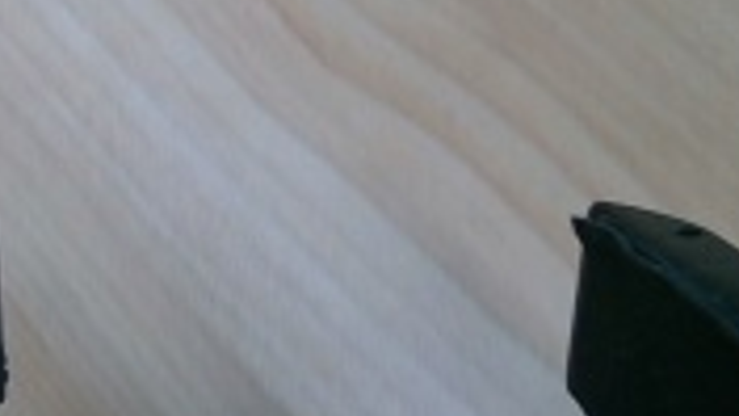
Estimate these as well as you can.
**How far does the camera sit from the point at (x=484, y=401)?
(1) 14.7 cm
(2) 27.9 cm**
1

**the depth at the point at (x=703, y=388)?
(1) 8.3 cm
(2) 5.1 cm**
1

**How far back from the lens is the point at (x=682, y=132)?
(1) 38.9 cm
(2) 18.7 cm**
2

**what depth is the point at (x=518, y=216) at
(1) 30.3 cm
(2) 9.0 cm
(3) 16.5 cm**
3

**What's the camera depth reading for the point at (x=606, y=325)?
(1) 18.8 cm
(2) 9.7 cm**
2

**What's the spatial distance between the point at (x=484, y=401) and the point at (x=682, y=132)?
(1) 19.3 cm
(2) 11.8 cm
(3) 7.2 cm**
3

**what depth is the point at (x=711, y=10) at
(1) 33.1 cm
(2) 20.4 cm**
2

